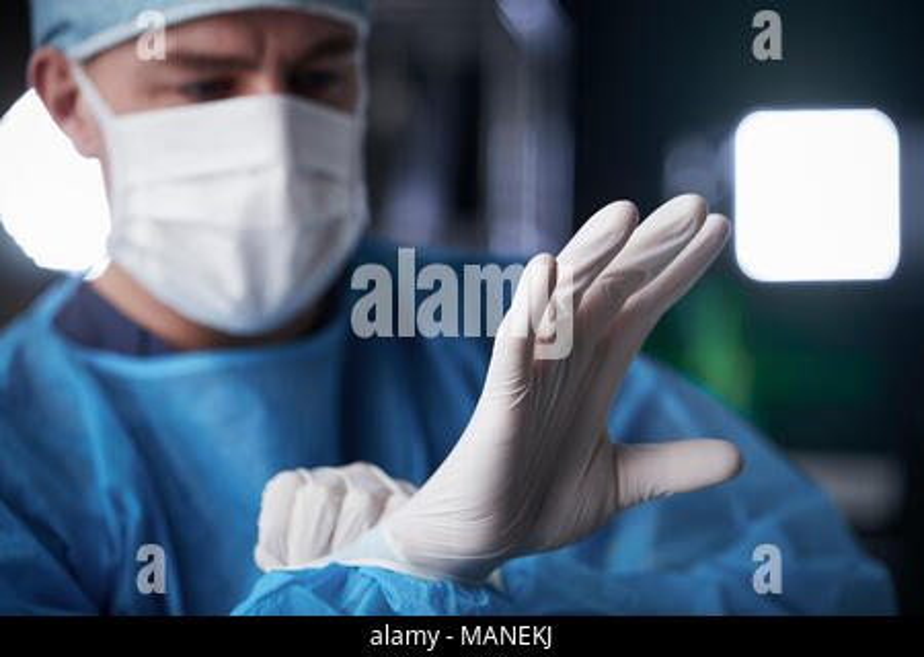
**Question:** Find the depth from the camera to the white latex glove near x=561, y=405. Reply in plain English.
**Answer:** Estimated at 739 millimeters.

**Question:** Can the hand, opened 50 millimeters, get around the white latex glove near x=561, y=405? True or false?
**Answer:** false

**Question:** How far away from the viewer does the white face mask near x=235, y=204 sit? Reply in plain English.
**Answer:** The camera is 824 millimeters from the white face mask near x=235, y=204.

